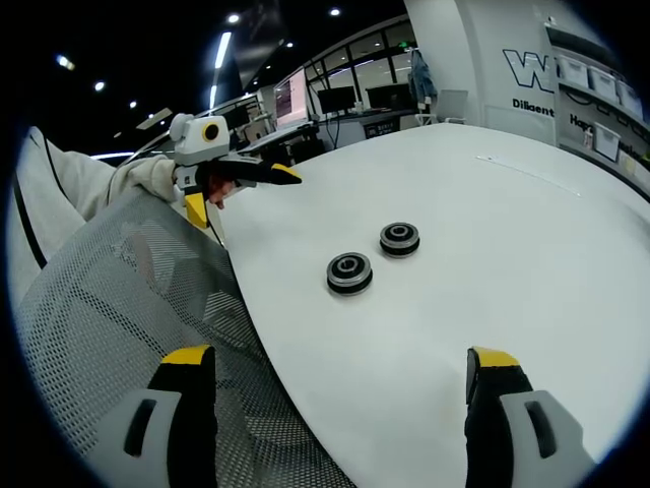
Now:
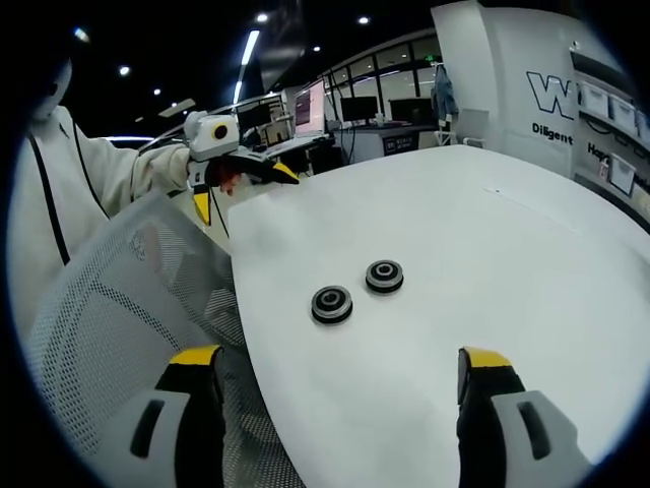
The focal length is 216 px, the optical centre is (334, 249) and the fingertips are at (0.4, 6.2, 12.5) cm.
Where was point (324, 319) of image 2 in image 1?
[342, 288]
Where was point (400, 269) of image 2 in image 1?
[415, 230]
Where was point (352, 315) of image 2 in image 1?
[373, 282]
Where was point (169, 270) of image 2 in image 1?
[162, 279]
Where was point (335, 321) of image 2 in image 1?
[354, 290]
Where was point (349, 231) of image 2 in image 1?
[352, 203]
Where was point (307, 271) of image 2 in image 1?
[314, 248]
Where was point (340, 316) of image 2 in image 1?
[360, 283]
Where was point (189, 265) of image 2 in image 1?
[184, 271]
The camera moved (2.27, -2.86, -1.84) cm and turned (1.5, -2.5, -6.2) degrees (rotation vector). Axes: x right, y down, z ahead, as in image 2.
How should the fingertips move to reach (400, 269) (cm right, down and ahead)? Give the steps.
Match in image 1: (415, 230)
Lens distortion: small
Without the rotation = (415, 230) rotated by (-1.5, 2.5, 6.2) degrees = (427, 245)
Disparity in x = 427 - 400 = 27 px
Pixels from centre = 427 - 334 = 93 px
Depth = (focal length * move right - pixels from centre * move ahead) / disparity = (216 * 2.27 - 93 * (-1.84)) / 27 = (490.32 - (-171.12)) / 27 = 661.44 / 27 = 24.5 cm
Right of the camera: about 7.8 cm
Down from the camera: about 2.4 cm
Offset = (right, down, depth) - fingertips = (7.8, 2.4, 24.5) - (0.4, 6.2, 12.5) = (7.4, -3.8, 12.0) cm
If I closed now, would that point be between the fingertips? no
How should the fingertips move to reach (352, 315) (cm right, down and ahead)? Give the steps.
Match in image 1: (373, 282)
Lens distortion: small
Without the rotation = (373, 282) rotated by (-1.5, 2.5, 6.2) degrees = (379, 293)
Disparity in x = 379 - 352 = 27 px
Pixels from centre = 379 - 334 = 45 px
Depth = (focal length * move right - pixels from centre * move ahead) / disparity = (216 * 2.27 - 45 * (-1.84)) / 27 = (490.32 - (-82.8)) / 27 = 573.12 / 27 = 21.2 cm
Right of the camera: about 1.9 cm
Down from the camera: about 6.7 cm
Offset = (right, down, depth) - fingertips = (1.9, 6.7, 21.2) - (0.4, 6.2, 12.5) = (1.5, 0.5, 8.7) cm
If I closed now, would that point be between the fingertips? no
